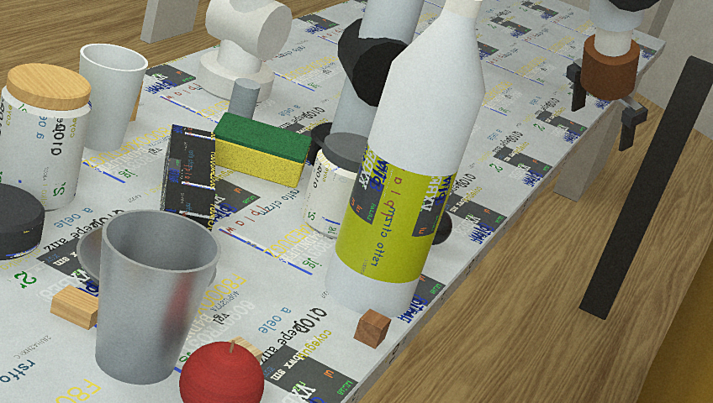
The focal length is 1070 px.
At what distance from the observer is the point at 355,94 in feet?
4.089

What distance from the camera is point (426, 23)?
1.977 metres

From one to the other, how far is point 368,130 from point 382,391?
43.37 inches

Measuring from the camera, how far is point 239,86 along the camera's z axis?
125.3 centimetres

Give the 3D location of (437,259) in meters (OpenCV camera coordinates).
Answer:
(0.088, 0.062, 1.163)

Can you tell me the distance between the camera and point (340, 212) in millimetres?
1118

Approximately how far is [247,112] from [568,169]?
2320 mm

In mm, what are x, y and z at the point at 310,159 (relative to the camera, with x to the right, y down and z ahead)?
(-55, -50, 1282)

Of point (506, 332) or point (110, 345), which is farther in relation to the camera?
point (506, 332)

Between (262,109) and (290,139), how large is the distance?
0.568ft

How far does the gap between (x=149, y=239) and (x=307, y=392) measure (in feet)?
0.594

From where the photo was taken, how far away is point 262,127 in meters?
1.249

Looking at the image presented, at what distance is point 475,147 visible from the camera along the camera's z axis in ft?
4.889

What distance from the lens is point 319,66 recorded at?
1.606m

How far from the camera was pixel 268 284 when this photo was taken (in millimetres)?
1021

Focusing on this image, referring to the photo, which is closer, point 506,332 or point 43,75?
point 43,75

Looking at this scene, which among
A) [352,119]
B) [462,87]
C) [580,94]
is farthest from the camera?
[580,94]
